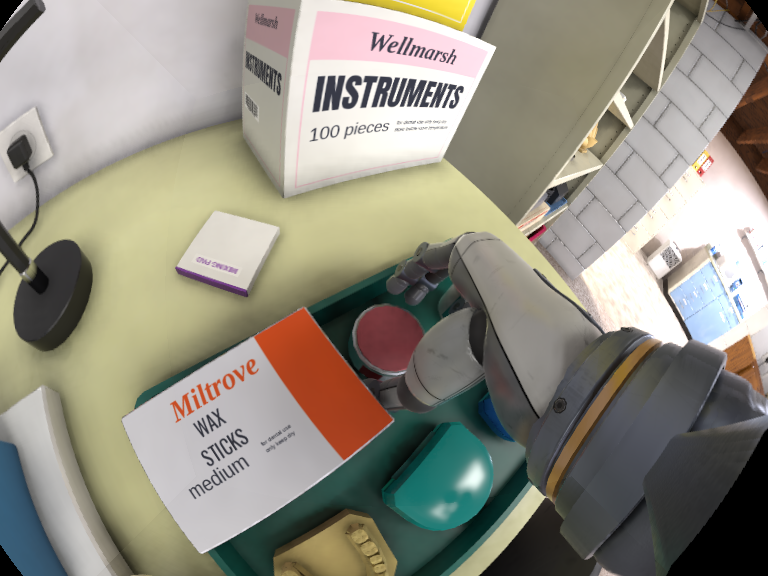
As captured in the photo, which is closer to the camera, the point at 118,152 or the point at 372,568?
the point at 372,568

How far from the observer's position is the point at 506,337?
0.078 meters

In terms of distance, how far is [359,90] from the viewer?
21.6cm

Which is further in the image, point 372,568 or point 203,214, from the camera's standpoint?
point 203,214

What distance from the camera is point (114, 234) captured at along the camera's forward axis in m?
0.196

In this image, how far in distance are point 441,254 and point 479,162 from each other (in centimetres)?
58.2

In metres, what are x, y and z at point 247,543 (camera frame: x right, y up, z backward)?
(-0.091, -0.170, -0.113)

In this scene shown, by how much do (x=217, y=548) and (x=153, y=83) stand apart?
1.622 ft

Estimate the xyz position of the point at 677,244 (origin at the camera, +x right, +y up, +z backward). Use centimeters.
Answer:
(384.1, 56.9, -214.6)

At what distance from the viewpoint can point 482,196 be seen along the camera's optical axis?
386 millimetres

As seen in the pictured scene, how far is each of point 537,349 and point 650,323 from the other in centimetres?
305.5

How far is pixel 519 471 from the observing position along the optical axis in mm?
183

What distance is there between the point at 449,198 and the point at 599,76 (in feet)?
1.370

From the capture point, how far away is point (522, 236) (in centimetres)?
36.2

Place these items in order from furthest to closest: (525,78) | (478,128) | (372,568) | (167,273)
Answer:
1. (478,128)
2. (525,78)
3. (167,273)
4. (372,568)

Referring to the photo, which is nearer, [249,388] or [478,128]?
[249,388]

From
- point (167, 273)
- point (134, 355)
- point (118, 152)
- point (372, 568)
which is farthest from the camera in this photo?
point (118, 152)

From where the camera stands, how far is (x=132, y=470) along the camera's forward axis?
11.1cm

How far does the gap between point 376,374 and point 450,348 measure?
0.101 metres

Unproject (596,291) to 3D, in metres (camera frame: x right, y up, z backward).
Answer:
(1.606, -0.026, -1.678)

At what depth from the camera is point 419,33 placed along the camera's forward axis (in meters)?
0.185

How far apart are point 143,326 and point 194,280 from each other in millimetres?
62

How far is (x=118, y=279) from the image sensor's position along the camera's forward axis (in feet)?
0.584
